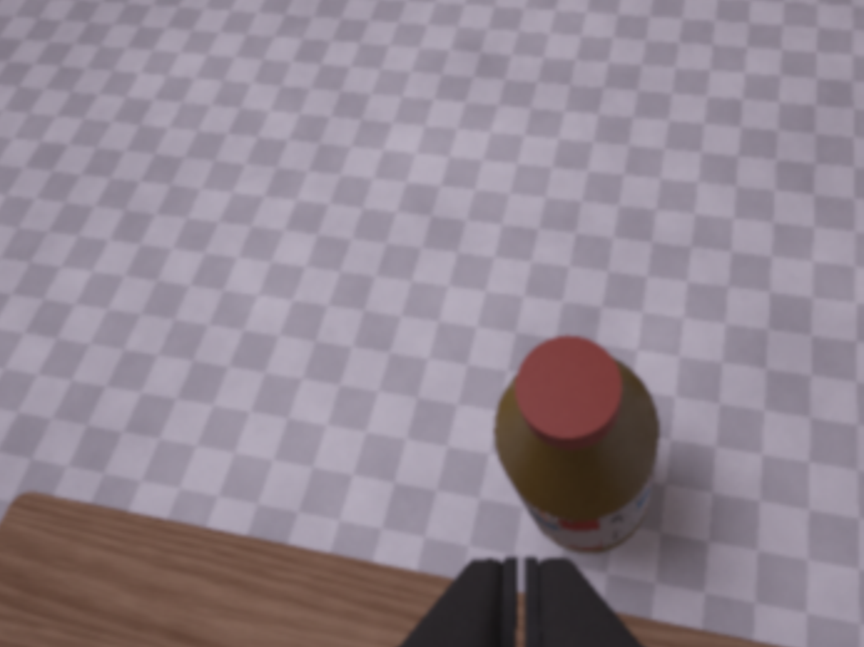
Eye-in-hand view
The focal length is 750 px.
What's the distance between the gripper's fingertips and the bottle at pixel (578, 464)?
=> 3.9 in.
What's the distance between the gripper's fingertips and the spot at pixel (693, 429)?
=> 9.0 in.
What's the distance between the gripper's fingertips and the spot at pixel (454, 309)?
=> 10.2 in.
